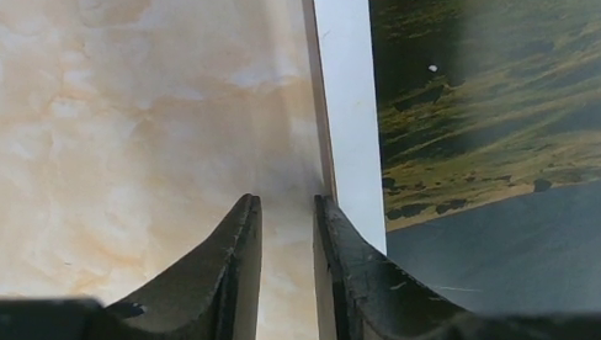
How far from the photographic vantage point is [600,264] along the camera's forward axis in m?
0.14

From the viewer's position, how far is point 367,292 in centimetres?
8.4

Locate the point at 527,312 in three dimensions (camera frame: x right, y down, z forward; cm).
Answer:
(6.4, 4.0, 15.4)

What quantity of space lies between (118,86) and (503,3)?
99 mm

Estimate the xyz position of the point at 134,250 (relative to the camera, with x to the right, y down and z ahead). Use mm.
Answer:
(-54, 26, 172)

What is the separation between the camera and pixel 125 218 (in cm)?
16.6

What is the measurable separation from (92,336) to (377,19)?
100mm

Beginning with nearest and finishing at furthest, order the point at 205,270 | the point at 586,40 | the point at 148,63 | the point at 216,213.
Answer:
the point at 205,270
the point at 586,40
the point at 148,63
the point at 216,213

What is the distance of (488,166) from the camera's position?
135 mm

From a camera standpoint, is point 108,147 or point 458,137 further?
point 108,147

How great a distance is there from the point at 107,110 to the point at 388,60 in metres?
0.08

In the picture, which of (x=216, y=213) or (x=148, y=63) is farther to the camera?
(x=216, y=213)

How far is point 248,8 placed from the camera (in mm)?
127

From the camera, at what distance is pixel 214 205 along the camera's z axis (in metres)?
0.16

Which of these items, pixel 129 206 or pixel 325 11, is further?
pixel 129 206

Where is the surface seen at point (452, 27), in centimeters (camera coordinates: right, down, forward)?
(3.4, -3.2, 11.9)

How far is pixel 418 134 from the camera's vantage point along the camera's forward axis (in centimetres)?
13.4

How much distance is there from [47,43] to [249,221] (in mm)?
74

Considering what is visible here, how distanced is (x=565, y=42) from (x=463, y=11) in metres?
0.02

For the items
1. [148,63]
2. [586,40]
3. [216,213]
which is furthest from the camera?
[216,213]

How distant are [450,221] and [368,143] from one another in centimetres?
3.1

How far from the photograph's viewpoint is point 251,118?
14.1 cm

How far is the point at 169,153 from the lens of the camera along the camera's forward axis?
15.1 centimetres
